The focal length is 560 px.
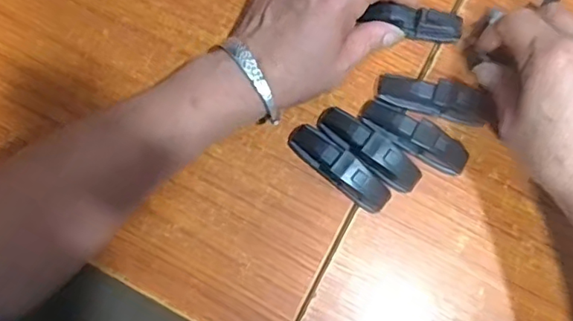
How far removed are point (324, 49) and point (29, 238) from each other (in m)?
0.20

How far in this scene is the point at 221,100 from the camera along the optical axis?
0.33 metres

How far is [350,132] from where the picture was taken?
358mm

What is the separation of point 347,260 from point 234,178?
9.3 centimetres

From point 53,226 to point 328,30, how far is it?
0.19m

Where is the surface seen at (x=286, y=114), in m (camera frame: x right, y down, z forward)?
(0.000, -0.032, 0.382)

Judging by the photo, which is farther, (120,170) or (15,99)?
(15,99)

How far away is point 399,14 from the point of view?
1.249 feet

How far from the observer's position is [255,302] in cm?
36.3

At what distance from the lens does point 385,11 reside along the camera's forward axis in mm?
378

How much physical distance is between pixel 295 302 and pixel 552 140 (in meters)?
0.18

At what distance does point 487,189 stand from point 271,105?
0.16 m

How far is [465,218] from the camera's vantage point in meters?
0.37

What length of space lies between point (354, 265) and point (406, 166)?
0.241 feet

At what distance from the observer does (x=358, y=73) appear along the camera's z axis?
39.0cm

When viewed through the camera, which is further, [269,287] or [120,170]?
[269,287]

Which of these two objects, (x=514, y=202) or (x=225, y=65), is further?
(x=514, y=202)

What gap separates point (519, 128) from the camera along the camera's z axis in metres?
0.31

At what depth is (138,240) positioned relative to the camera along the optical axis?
366mm

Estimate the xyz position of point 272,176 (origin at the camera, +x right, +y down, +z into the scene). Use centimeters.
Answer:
(-0.9, 1.1, 37.6)

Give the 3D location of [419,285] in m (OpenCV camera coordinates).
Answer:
(0.086, 0.081, 0.365)
